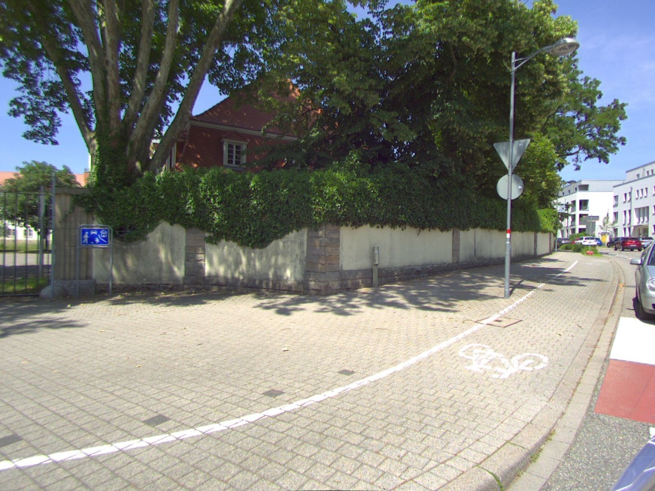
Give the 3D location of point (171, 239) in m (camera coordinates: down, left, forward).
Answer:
(-0.16, 4.52, 11.92)

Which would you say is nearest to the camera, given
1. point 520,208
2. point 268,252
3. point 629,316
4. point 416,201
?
point 629,316

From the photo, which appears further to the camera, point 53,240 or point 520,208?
point 520,208

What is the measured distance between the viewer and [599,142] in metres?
30.5

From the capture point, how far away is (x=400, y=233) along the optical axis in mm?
12299

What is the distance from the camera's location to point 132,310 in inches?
338

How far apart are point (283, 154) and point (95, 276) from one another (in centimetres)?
696

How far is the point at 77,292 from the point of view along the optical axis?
1130 cm

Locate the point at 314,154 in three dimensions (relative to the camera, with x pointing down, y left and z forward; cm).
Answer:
(-290, 42, 1340)

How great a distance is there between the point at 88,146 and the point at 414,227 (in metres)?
11.9

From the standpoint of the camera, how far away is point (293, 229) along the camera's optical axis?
10.7 m

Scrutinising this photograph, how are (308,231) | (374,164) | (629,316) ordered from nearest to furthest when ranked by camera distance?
(629,316)
(308,231)
(374,164)

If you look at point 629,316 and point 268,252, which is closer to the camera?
point 629,316

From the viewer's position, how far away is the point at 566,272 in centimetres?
1422

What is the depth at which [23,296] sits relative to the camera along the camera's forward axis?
36.3 ft

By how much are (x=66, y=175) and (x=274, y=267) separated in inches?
1835

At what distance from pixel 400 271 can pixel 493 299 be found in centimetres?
357

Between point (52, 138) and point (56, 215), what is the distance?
30.2ft

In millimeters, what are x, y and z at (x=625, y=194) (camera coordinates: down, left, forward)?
(-8527, -51611, 69305)

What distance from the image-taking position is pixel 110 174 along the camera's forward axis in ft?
45.4

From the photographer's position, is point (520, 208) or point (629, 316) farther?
point (520, 208)

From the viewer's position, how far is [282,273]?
36.0ft

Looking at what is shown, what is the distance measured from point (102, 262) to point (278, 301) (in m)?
5.82
